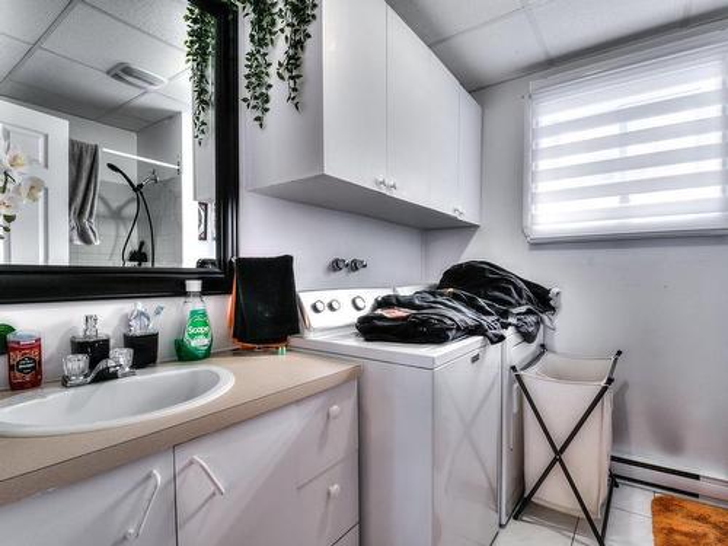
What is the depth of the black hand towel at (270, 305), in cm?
139.3
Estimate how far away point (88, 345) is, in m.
1.03
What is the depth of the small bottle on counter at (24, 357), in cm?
93.1
